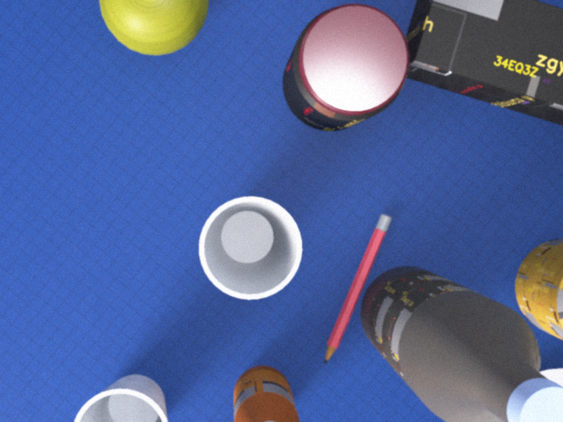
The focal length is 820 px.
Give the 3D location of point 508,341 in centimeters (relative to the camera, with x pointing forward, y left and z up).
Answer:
(44.2, -12.1, -6.9)

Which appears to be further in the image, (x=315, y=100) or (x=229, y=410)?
(x=229, y=410)

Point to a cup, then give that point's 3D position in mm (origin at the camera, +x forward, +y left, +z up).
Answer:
(250, 248), at (653, 24, -30)

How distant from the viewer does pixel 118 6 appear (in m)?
0.577

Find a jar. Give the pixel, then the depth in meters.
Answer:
[345,67], 0.521 meters

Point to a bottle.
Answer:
[462,351]

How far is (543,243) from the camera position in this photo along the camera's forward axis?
665 millimetres

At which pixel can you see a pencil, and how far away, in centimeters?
(358,285), 65.4 centimeters

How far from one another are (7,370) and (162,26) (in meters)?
0.299

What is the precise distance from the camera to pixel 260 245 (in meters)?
0.653

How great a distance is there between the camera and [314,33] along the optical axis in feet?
1.703

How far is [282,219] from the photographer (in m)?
0.566

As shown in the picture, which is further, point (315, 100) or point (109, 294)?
point (109, 294)

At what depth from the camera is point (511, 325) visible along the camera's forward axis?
18.13 inches

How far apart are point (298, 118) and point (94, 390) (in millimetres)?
272

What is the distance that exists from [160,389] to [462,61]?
1.118 feet

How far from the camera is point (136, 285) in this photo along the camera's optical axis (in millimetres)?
652

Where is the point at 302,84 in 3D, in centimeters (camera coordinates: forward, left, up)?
(53.7, -1.4, 8.2)

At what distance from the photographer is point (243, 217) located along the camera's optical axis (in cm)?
65.2

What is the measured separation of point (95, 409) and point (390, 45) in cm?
33.9

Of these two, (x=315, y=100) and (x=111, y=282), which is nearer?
(x=315, y=100)
